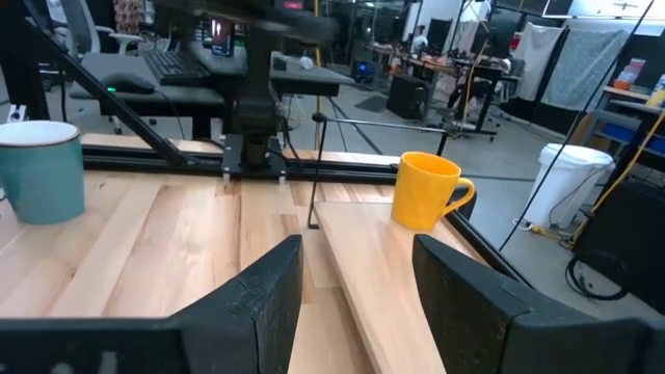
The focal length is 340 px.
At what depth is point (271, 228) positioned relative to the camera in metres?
0.53

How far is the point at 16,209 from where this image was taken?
17.25 inches

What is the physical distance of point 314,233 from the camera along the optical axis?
0.53m

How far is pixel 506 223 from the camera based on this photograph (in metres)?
2.40

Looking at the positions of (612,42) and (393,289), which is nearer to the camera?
(393,289)

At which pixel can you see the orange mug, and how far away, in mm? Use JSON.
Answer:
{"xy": [428, 190], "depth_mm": 472}

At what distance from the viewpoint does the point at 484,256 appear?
0.53m

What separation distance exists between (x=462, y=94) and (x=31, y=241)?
4.34 meters

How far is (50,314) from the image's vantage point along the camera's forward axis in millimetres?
330

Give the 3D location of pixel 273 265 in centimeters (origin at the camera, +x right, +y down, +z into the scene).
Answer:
(-1.3, 1.8, 8.1)

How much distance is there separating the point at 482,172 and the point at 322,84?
2651 mm

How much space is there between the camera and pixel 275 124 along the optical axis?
0.63 m

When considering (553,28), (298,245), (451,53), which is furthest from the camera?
(553,28)

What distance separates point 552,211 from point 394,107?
273.2 centimetres

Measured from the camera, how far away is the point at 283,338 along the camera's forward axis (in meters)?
0.08

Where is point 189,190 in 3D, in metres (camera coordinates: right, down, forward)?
(-0.243, 0.003, 0.583)

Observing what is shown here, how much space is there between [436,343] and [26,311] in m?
0.41

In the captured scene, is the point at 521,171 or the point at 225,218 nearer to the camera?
the point at 225,218
